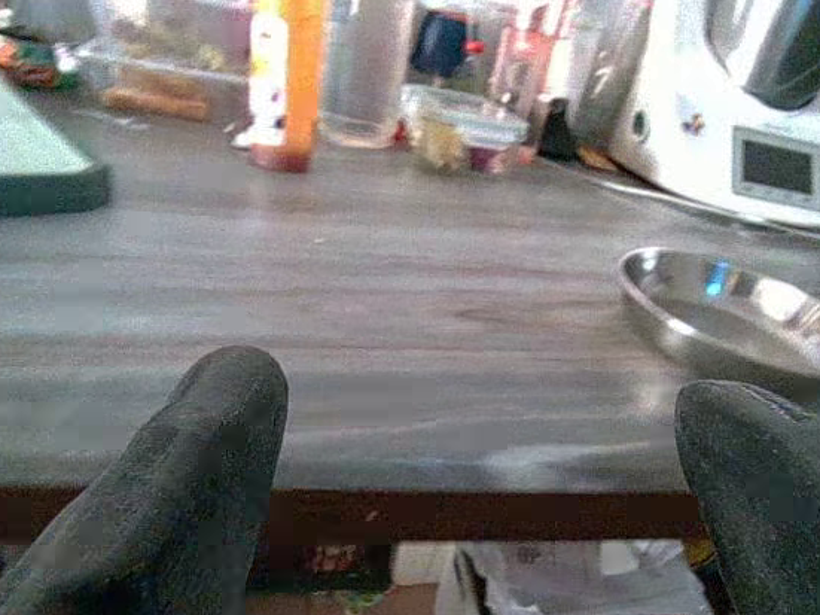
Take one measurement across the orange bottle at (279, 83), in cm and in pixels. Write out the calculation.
Physical span ~ 5.2 cm
Edge pixels: (250, 82), (319, 85)
Apparent span = sqrt((319 - 250)**2 + (85 - 82)**2) = 69 px
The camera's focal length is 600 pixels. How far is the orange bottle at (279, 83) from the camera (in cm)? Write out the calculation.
Distance from the camera = focal length * physical span / apparent span = 600 * 5.2 / 69 = 45.2 cm
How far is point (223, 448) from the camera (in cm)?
7.4
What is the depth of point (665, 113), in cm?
65.7
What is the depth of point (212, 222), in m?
0.37
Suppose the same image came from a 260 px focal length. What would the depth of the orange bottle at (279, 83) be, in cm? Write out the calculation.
Distance from the camera = focal length * physical span / apparent span = 260 * 5.2 / 69 = 19.6 cm
